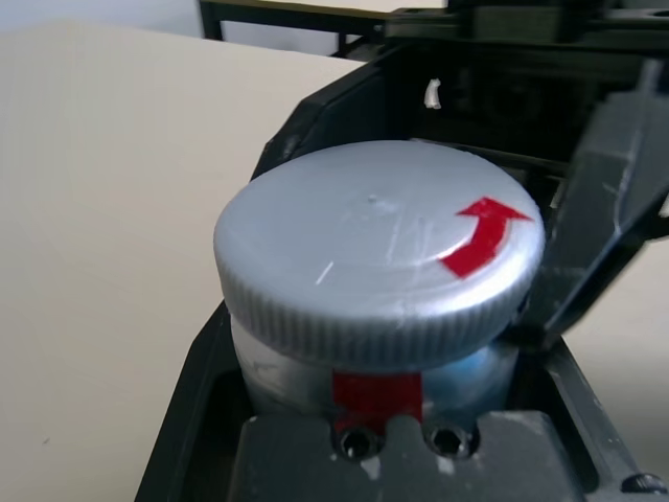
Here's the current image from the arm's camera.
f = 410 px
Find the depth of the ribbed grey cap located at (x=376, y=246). 0.067 metres
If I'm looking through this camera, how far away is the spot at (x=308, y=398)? 0.069 metres
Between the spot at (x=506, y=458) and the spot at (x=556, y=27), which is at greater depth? the spot at (x=556, y=27)
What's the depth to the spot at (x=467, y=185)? 0.079 metres
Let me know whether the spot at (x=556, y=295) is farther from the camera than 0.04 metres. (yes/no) yes
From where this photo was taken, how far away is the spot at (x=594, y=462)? 0.061 metres
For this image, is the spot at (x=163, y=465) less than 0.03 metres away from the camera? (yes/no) no
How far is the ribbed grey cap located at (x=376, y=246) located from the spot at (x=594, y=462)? 0.046 metres
